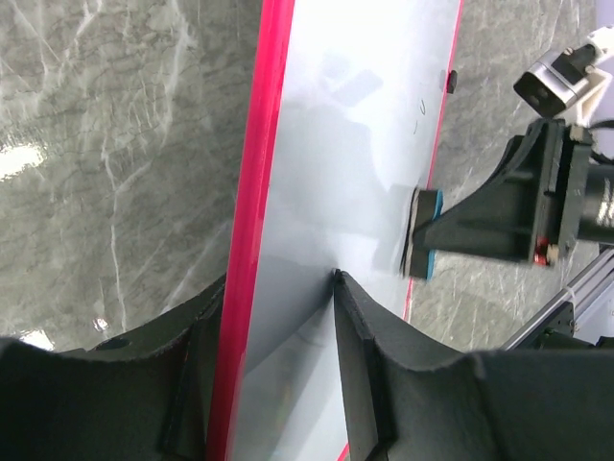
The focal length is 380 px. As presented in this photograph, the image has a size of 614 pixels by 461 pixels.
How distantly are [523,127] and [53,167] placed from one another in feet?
1.702

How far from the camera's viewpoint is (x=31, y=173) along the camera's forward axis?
21.4 centimetres

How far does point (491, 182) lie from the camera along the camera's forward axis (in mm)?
262

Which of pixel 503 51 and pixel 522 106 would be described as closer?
pixel 503 51

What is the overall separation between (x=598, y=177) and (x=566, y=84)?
70 millimetres

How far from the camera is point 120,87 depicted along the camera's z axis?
23.3 centimetres

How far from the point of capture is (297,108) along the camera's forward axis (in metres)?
0.103

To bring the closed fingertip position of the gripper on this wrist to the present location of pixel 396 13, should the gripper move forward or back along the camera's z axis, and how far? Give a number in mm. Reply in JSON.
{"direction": "forward", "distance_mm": 19}

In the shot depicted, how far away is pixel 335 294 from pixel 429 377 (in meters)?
0.096

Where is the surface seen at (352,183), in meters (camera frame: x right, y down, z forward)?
(0.020, -0.021, 0.158)

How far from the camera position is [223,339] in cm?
9.3

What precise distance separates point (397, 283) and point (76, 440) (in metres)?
0.261

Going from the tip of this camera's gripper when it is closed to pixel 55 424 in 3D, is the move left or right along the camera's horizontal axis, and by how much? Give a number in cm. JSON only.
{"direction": "left", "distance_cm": 2.1}

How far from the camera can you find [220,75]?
26.5 cm

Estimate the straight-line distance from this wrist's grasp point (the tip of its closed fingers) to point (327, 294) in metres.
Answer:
0.018

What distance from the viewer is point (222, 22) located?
26.1cm

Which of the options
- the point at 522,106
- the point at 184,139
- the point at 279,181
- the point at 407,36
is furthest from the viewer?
the point at 522,106

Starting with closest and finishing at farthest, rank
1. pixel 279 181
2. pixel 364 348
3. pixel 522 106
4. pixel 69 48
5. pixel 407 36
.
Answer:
1. pixel 364 348
2. pixel 279 181
3. pixel 407 36
4. pixel 69 48
5. pixel 522 106

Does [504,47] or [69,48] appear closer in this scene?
[69,48]

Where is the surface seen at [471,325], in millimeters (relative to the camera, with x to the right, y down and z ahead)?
(212, 118, 477)

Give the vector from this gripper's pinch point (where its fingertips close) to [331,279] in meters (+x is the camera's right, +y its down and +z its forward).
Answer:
(0.017, 0.001, 0.007)

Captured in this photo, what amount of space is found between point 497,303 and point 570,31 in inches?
15.56

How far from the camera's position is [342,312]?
11.5cm

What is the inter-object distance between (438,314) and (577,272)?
367mm

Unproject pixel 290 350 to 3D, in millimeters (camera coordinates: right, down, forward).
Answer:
(-5, 41, 132)

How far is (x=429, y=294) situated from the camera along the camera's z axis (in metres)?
0.423

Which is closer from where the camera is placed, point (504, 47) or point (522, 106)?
point (504, 47)
